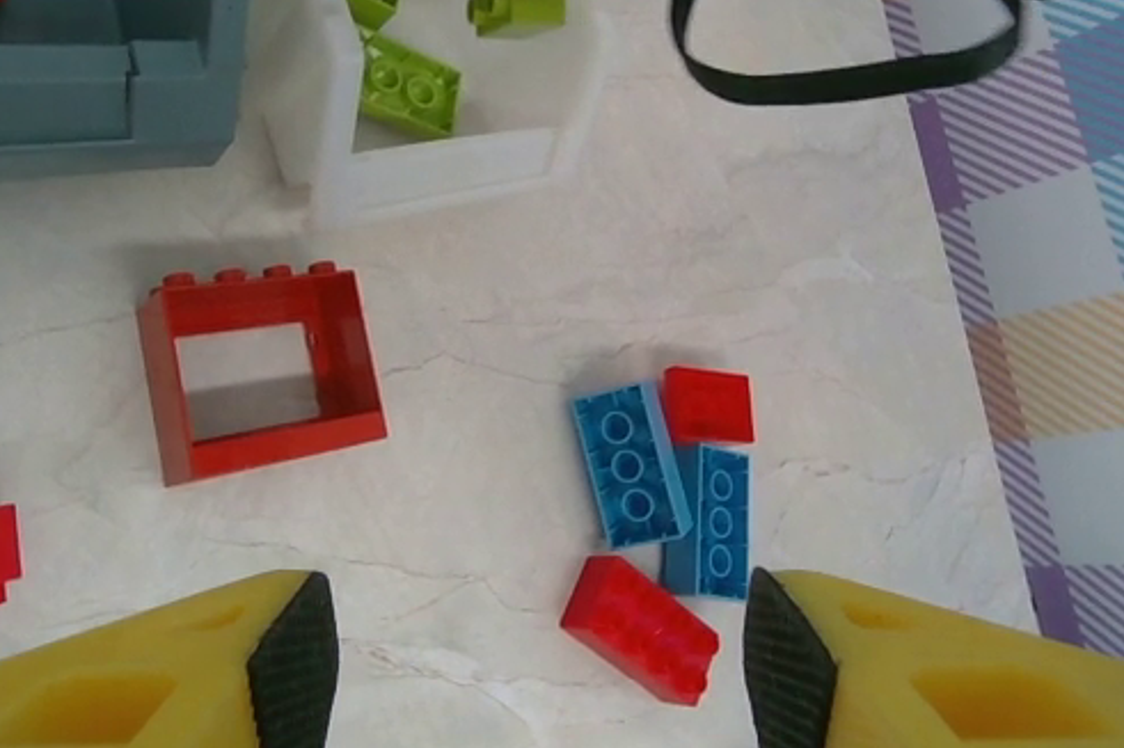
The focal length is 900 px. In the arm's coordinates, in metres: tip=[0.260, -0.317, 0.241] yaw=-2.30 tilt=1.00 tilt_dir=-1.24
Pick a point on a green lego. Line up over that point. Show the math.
Green lego: at (518, 1)
Spot straight below the gripper: (67, 623)
Gap right in the picture ≈ 0.078 m
Gap up in the picture ≈ 0.184 m
Picture right, in the arm's axes = (cos(yaw), sin(yaw)) = (cos(-2.30), sin(-2.30)) = (-0.666, -0.746)
Picture up, in the arm's axes = (-sin(yaw), cos(yaw)) = (0.746, -0.666)
Move = gap right × picture right + gap up × picture up = 0.078 × (-0.666, -0.746) + 0.184 × (0.746, -0.666) = (0.085, -0.181) m
Goal = tip + move = (0.260, -0.317) + (0.085, -0.181) = (0.345, -0.498) m
Length of the move = √(0.085² + (-0.181)²) = 0.200 m
Lined up before the move (within 0.02 m)? 0.200 ≥ 0.02, so no
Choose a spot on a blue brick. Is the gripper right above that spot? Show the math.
Blue brick: at (621, 424)
Spot straight below the gripper: (67, 623)
Gap right in the picture ≈ 0.191 m
Gap up in the picture ≈ 0.076 m
Picture right, in the arm's axes = (cos(yaw), sin(yaw)) = (cos(-2.30), sin(-2.30)) = (-0.666, -0.746)
Picture up, in the arm's axes = (-sin(yaw), cos(yaw)) = (0.746, -0.666)
Move = gap right × picture right + gap up × picture up = 0.191 × (-0.666, -0.746) + 0.076 × (0.746, -0.666) = (-0.071, -0.193) m
Goal = tip + move = (0.260, -0.317) + (-0.071, -0.193) = (0.189, -0.510) m
Length of the move = √((-0.071)² + (-0.193)²) = 0.206 m
Lined up (within 0.02 m)? 0.206 ≥ 0.02, so no
